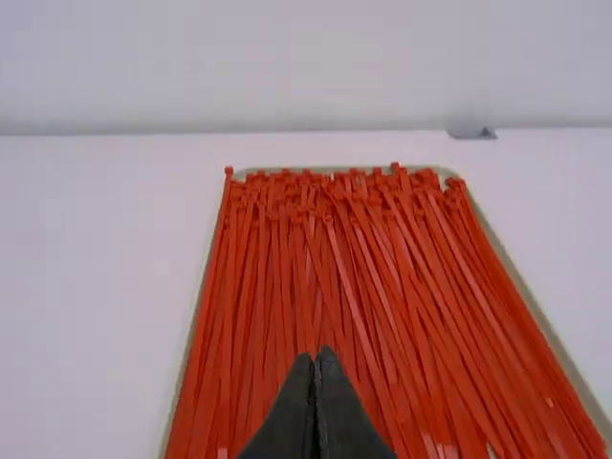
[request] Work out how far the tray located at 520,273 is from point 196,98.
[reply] 450 mm
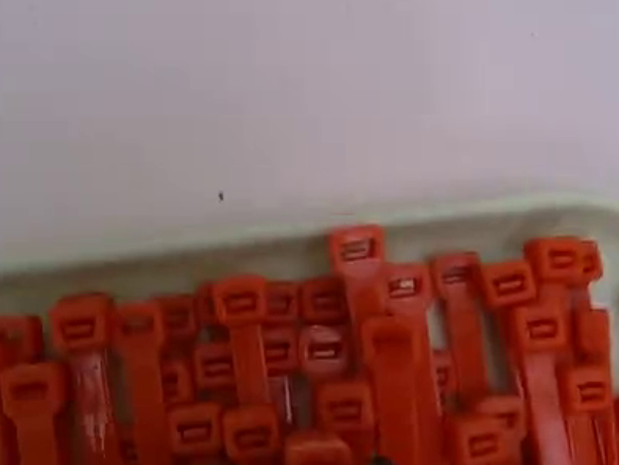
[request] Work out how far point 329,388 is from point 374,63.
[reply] 74 mm
